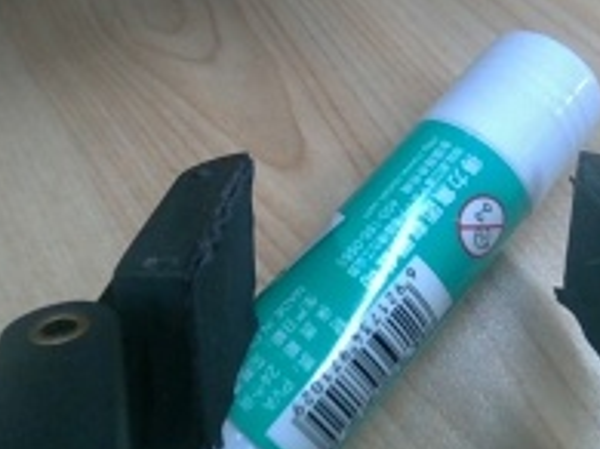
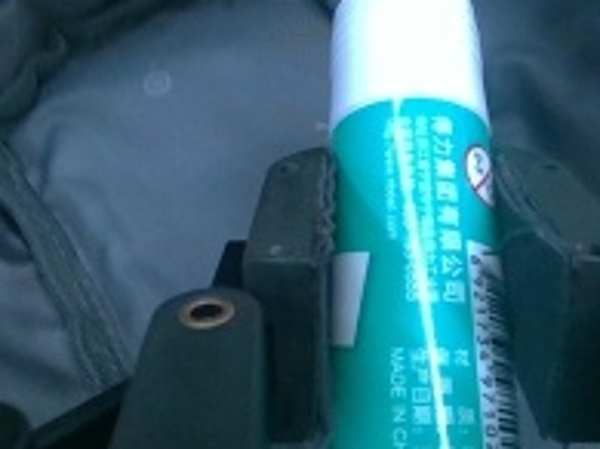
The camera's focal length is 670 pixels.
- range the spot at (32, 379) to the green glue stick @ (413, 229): 3 in.
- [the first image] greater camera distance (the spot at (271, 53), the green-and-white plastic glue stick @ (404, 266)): The spot at (271, 53).
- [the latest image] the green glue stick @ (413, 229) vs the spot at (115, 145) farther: The spot at (115, 145).
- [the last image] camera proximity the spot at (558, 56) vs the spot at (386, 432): The spot at (386, 432).
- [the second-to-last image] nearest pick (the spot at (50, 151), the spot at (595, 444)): The spot at (595, 444).
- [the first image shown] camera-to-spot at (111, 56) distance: 6 in.
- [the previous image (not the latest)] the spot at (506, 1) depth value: 6 in.
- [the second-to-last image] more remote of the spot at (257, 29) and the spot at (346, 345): The spot at (257, 29).
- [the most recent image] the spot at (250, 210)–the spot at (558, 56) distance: 3 in.
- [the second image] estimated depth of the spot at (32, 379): 5 in.
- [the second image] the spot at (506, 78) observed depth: 6 in.
